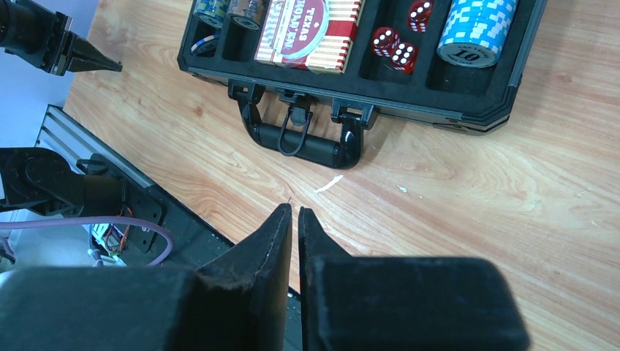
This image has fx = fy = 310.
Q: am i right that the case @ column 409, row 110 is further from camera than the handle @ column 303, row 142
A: no
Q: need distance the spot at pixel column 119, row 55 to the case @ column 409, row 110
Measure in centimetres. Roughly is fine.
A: 49 centimetres
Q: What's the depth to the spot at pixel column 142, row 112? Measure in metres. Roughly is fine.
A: 0.46 metres
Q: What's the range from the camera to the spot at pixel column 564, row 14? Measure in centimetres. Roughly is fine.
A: 23 centimetres
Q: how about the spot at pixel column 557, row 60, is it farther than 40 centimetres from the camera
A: no
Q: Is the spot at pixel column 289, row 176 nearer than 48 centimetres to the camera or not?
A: yes
